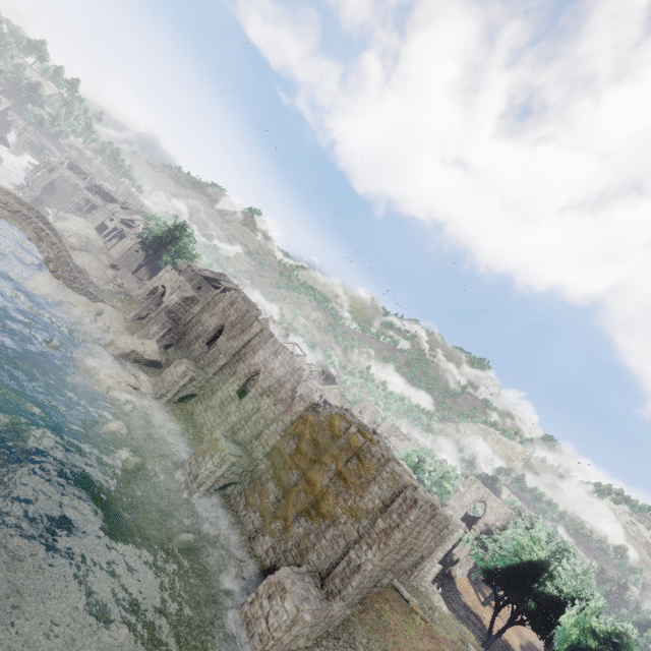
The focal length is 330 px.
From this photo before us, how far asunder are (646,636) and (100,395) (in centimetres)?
7504

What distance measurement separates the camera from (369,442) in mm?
20266

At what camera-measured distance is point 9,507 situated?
12.9 meters

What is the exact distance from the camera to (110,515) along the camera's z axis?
1573 centimetres

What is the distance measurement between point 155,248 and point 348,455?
52.0 meters

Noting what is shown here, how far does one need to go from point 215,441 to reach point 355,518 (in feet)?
32.6

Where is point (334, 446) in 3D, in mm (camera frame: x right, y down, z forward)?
(552, 7690, 20766)

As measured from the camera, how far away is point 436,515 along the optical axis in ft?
67.7

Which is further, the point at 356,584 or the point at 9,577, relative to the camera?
the point at 356,584

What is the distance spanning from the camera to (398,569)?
21.2m

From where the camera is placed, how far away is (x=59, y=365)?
22.7m

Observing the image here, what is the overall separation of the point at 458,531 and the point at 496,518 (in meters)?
15.9

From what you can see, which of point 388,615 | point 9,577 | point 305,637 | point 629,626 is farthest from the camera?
point 629,626

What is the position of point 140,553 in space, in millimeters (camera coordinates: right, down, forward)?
(-8543, 10567, 15062)

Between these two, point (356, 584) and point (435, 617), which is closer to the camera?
point (356, 584)

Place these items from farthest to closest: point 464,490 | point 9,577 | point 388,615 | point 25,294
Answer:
point 464,490, point 25,294, point 388,615, point 9,577

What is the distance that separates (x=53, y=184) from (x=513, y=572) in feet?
341

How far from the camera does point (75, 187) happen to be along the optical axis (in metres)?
76.2

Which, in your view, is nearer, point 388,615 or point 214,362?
point 388,615

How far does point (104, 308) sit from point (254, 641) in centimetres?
3280

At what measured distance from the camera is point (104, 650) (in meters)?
11.0

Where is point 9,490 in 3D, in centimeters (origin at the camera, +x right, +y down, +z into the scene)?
(-1300, 680, 1340)

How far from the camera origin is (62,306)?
29.4 meters
